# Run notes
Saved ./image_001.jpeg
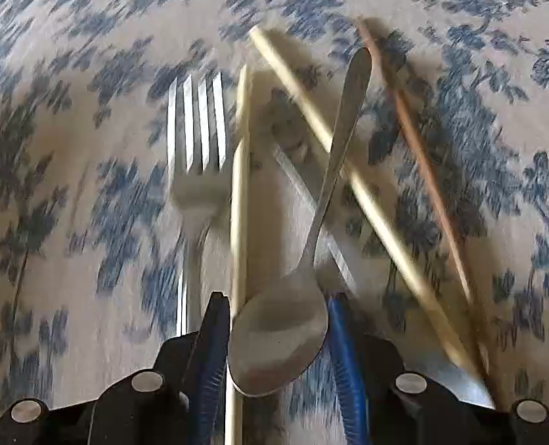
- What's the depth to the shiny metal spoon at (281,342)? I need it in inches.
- 5.0in
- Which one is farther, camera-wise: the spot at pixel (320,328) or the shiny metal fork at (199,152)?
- The shiny metal fork at (199,152)
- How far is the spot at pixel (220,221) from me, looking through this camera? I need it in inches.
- 5.9in
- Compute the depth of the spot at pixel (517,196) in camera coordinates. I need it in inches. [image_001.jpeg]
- 5.4in
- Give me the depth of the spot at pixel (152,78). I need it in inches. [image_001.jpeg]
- 7.4in
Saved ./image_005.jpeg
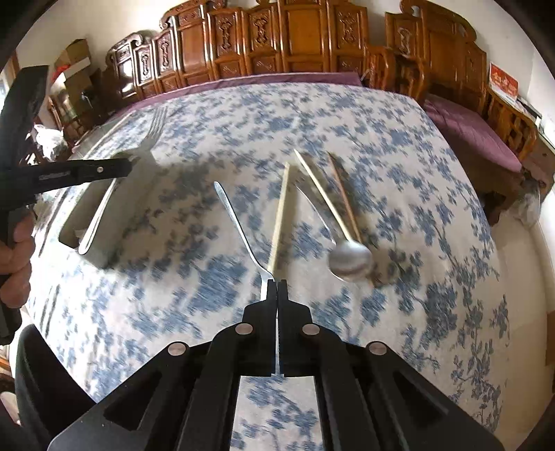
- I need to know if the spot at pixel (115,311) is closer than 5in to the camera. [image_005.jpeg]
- No
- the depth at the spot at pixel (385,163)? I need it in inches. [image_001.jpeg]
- 6.0in
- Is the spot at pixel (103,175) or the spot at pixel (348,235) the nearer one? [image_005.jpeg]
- The spot at pixel (103,175)
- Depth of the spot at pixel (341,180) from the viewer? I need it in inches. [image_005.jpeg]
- 10.5in
